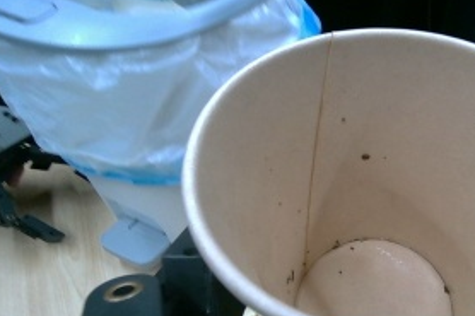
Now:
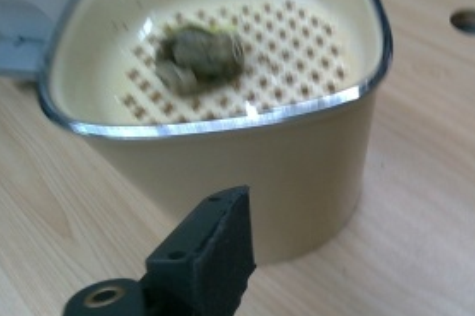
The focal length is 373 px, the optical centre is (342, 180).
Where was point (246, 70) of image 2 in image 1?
out of view
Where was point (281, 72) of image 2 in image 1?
out of view
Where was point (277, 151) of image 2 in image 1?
out of view
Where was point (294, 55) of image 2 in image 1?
out of view
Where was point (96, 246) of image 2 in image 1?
out of view
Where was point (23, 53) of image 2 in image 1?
[132, 237]
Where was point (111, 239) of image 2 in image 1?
out of view
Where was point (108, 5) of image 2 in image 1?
out of view
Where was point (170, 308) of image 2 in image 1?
on the gripper
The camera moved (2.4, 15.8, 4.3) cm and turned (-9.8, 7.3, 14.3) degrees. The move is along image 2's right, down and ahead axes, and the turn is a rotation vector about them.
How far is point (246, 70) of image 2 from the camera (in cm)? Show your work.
In image 1: out of view, so can't triangulate
Depth: about 18.5 cm
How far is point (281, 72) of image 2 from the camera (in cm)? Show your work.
In image 1: out of view, so can't triangulate
Depth: about 18.4 cm
